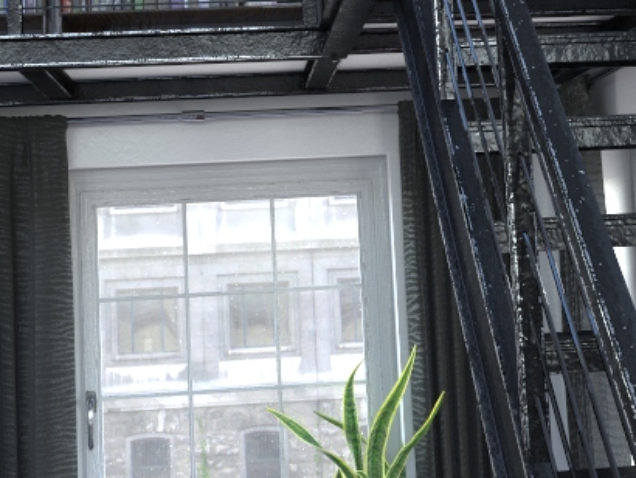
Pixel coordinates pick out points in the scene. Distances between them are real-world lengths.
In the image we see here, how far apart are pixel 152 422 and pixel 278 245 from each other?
30.0 inches

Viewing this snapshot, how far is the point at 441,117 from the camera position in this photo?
2.31 m

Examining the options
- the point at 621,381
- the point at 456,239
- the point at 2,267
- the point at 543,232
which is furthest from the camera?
the point at 2,267

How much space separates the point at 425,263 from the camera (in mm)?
4882

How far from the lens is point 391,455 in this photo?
5060mm

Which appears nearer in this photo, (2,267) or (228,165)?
(2,267)

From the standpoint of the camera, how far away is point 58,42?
13.0ft

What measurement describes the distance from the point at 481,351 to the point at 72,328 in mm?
2904

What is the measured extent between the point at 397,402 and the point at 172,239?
1032 mm

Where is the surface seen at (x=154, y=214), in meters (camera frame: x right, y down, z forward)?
(-0.59, -0.09, 5.04)

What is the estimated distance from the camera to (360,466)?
4951 mm

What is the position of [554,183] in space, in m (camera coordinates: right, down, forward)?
(0.26, -0.06, 1.53)

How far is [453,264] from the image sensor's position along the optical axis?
2301 mm

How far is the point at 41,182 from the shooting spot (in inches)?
188

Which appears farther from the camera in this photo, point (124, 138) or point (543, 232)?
point (124, 138)

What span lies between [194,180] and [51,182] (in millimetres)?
530

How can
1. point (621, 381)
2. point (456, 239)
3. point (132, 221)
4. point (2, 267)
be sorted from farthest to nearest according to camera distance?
point (132, 221) → point (2, 267) → point (456, 239) → point (621, 381)

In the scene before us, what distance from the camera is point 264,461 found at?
505 centimetres

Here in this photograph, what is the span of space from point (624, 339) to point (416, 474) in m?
3.64

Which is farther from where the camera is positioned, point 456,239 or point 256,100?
point 256,100

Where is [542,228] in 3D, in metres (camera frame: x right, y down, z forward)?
(0.27, -0.01, 1.68)

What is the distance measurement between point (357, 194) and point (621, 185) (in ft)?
3.21

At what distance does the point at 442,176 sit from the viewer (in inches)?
95.8
